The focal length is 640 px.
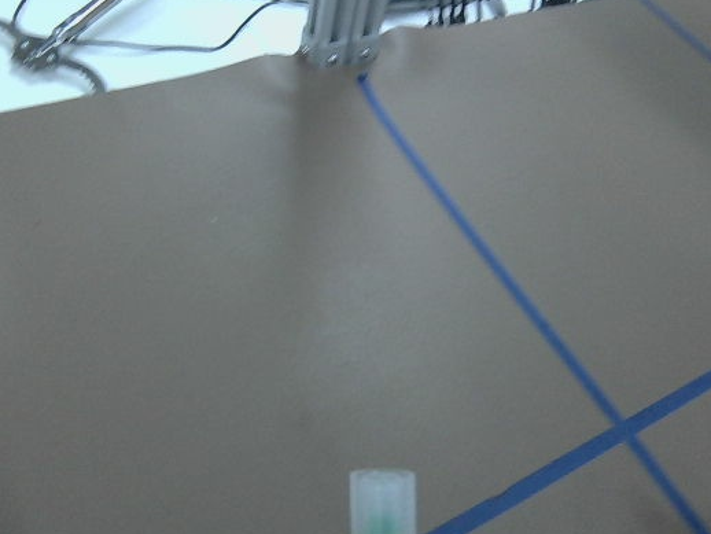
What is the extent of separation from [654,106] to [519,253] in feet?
1.122

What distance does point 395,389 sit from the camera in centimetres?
42.4

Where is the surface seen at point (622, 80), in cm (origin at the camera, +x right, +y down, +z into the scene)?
(32.2, -22.5, 77.3)

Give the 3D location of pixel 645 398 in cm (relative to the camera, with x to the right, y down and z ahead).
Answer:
(20.7, 9.4, 46.1)

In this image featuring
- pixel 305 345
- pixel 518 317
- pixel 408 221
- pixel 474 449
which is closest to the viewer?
pixel 474 449

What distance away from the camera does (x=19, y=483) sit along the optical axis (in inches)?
13.23

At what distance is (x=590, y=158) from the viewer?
2.145 feet

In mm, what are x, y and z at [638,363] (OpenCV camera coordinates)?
(212, 72, 482)

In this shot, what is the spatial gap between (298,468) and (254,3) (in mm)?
742

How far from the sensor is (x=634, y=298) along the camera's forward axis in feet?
1.736

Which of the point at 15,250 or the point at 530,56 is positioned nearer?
the point at 15,250

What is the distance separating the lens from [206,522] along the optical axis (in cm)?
34.3

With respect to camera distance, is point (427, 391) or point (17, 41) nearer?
point (427, 391)

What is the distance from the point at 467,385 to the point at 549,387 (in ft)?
0.200

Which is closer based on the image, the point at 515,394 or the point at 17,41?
the point at 515,394

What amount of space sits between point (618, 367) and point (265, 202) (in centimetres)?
29.8

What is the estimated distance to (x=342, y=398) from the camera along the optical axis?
41.1 centimetres

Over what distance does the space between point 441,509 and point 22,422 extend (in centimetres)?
24.5

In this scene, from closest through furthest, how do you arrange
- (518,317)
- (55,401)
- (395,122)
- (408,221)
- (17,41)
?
1. (55,401)
2. (518,317)
3. (408,221)
4. (395,122)
5. (17,41)

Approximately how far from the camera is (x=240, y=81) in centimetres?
61.4

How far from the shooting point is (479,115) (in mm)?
664

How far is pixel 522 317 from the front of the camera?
49.0cm

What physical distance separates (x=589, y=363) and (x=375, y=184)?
227mm
